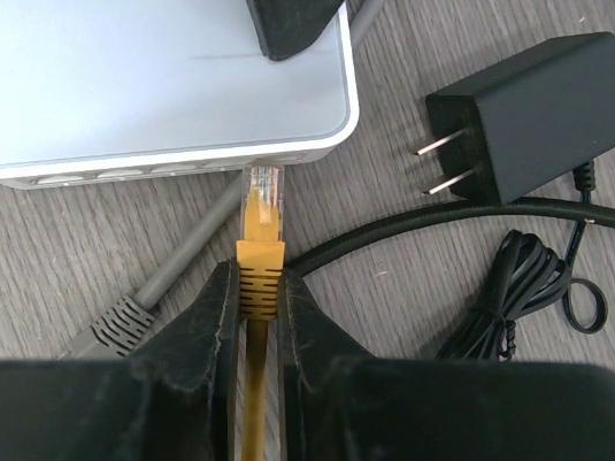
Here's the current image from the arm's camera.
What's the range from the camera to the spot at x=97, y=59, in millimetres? 118
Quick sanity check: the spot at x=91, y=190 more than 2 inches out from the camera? yes
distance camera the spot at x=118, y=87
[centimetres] 11.9
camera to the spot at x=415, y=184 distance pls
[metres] 0.167
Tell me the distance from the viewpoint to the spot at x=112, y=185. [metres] 0.145
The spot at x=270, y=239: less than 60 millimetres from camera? no
